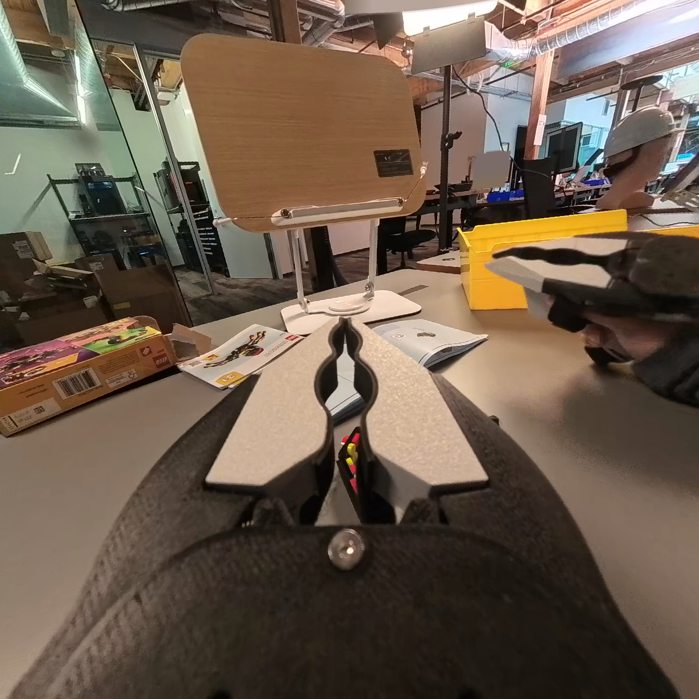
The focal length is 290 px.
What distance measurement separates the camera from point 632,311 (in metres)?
0.21

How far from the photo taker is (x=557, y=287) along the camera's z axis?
0.782 ft

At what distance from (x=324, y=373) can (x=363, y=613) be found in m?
0.06

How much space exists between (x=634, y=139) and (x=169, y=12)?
158.04 inches

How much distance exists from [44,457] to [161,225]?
5.80 meters

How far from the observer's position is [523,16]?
424.0 cm

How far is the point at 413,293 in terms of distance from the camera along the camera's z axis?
1.948 ft

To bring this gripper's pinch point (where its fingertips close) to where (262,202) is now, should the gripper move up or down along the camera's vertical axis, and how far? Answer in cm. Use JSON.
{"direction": "up", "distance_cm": 18.4}

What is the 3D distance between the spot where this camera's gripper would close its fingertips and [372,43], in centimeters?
550.4

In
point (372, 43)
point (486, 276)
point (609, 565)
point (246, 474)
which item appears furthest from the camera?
point (372, 43)

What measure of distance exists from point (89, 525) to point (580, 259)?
16.49 inches

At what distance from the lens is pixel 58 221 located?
368.8 centimetres

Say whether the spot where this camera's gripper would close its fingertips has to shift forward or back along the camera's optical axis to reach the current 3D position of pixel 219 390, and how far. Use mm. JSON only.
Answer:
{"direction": "forward", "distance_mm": 168}

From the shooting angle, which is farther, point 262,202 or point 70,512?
point 262,202

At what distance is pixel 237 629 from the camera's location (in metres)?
0.04

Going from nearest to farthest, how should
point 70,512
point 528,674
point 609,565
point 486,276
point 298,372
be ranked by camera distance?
point 528,674
point 298,372
point 609,565
point 70,512
point 486,276

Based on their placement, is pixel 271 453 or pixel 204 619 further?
pixel 271 453

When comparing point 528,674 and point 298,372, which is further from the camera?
point 298,372

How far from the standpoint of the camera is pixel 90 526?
184 mm

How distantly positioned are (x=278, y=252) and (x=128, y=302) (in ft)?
7.48

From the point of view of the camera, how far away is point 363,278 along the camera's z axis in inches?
147.35

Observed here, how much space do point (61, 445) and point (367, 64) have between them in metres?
0.62

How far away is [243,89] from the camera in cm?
37.7

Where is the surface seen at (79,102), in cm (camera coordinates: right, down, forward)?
(-320.0, -293.7, 348.1)

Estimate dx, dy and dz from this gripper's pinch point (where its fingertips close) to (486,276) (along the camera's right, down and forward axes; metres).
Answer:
(0.202, -0.093, 0.281)

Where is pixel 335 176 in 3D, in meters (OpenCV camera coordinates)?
(-0.021, -0.258, 0.437)

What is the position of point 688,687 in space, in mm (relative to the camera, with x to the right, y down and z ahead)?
(121, 121, 105)
